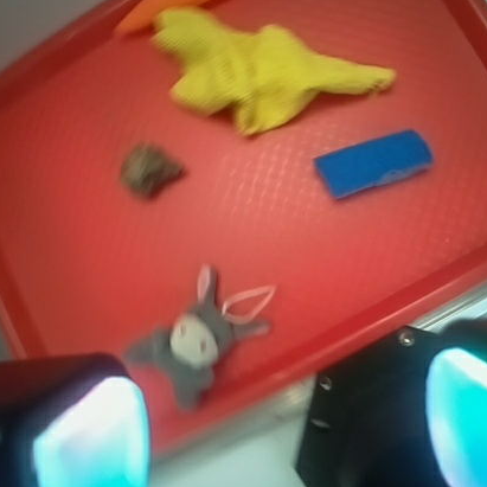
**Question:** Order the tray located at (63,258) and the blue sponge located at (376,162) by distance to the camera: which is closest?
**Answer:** The blue sponge.

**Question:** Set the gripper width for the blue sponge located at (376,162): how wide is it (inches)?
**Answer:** 1.1 inches.

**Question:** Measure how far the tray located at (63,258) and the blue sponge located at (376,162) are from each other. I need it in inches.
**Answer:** 9.4 inches.

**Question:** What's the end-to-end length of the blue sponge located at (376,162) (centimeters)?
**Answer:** 7.1 centimeters.

